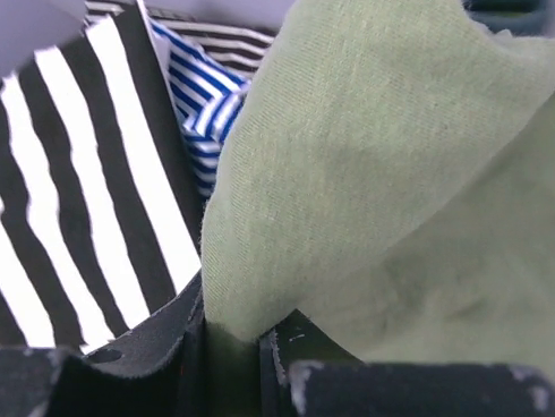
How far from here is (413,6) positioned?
0.094 m

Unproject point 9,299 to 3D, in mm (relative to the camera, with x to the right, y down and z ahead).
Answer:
(-166, 56, 265)

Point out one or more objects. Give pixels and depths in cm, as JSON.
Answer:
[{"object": "green cloth", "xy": [396, 175], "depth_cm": 10.4}]

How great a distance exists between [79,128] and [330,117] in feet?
0.710

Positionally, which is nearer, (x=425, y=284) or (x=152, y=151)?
(x=425, y=284)

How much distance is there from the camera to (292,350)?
7.9 centimetres

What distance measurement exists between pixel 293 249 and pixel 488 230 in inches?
6.31

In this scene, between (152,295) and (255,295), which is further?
(152,295)

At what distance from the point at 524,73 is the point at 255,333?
0.281 ft

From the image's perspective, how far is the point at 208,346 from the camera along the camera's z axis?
0.098 meters

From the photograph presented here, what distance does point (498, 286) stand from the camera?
22.9cm

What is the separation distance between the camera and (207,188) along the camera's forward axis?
25.1cm

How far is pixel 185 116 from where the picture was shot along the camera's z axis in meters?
0.276

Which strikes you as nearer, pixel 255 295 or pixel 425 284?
pixel 255 295

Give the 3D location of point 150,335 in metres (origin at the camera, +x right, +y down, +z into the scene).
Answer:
(-0.025, 0.025, 0.085)

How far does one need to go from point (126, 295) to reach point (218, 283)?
162mm

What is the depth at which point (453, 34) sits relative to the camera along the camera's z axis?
0.095 meters

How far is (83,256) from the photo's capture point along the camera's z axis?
0.254m
